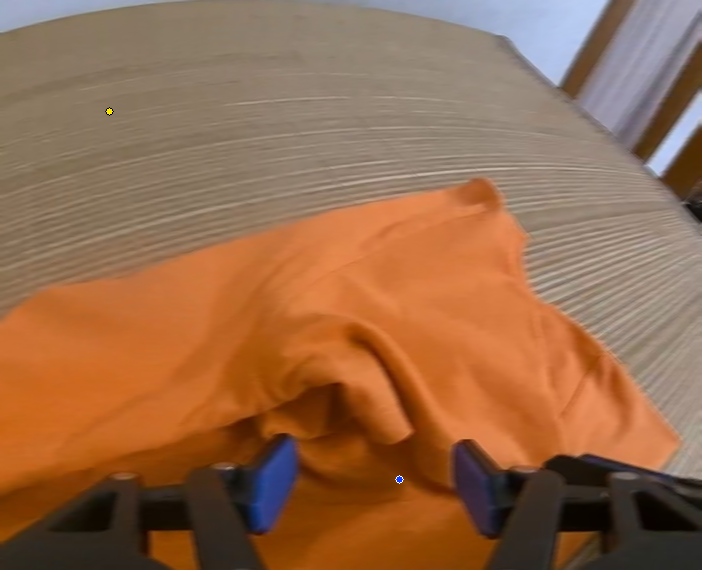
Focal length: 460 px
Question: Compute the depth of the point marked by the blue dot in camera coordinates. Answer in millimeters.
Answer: 169 millimetres

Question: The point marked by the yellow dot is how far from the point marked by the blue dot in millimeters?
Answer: 299 millimetres

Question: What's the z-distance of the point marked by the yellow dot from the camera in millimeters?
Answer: 281 millimetres

